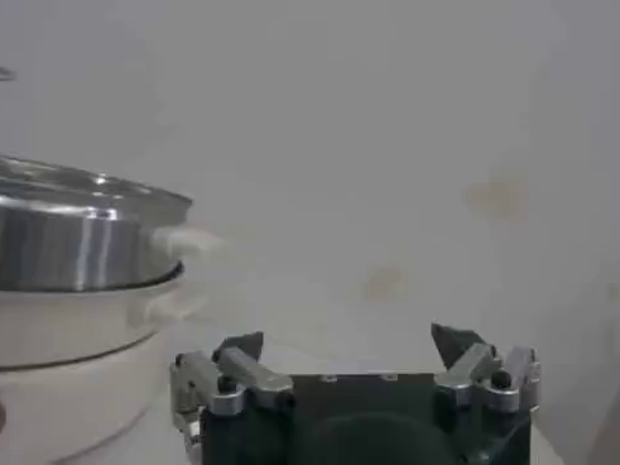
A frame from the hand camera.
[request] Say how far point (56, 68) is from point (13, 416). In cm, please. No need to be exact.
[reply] 64
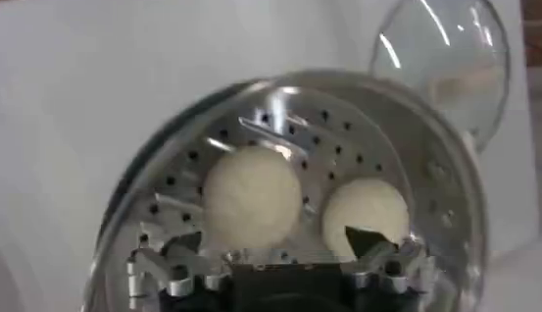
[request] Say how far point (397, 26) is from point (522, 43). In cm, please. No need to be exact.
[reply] 28
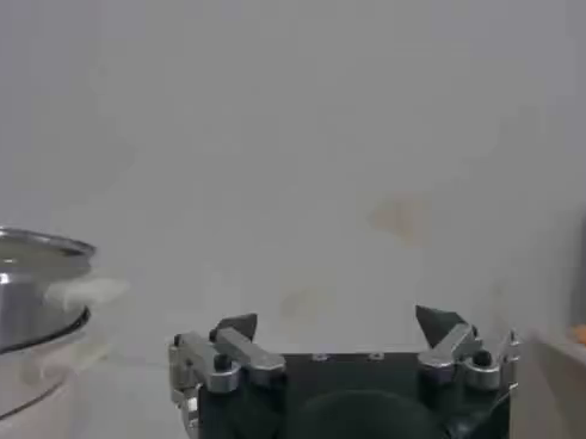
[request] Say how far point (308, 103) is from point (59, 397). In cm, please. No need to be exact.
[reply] 54
